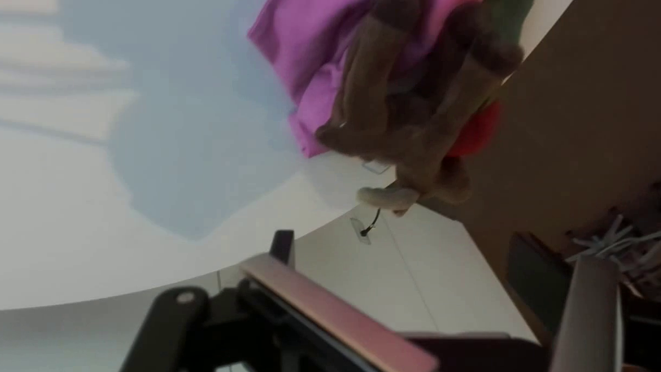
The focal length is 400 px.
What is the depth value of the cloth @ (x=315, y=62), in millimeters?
315 mm.
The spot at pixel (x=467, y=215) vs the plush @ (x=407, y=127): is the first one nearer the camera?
No.
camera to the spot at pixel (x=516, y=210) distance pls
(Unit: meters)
2.684 m.
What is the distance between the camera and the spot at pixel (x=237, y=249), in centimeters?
46.6 cm.
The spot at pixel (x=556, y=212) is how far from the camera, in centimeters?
282.0 cm.
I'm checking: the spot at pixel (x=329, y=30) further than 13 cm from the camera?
Yes.
